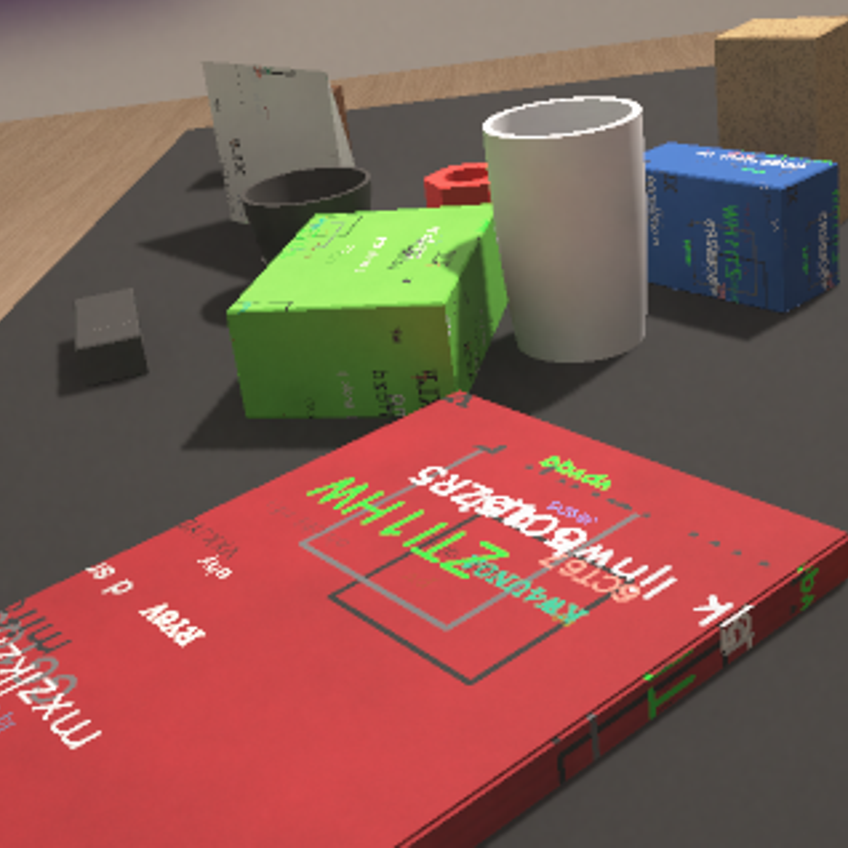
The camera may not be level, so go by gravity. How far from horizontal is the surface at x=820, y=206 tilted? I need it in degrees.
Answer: 90°
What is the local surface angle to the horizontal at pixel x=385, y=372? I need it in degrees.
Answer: 90°
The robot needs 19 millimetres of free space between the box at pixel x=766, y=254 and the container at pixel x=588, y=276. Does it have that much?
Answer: yes
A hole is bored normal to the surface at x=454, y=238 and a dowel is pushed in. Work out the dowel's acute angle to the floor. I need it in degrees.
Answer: 90°
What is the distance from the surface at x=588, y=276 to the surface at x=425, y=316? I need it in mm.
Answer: 63 millimetres
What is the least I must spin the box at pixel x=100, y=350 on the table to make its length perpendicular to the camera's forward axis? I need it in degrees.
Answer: 75°
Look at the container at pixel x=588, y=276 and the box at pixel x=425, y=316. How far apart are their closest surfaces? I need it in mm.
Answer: 6 millimetres
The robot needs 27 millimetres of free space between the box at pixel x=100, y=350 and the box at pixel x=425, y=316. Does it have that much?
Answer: yes
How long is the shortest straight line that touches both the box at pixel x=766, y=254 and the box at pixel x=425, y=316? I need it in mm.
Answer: 48 millimetres
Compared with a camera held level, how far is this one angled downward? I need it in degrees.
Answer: 26°
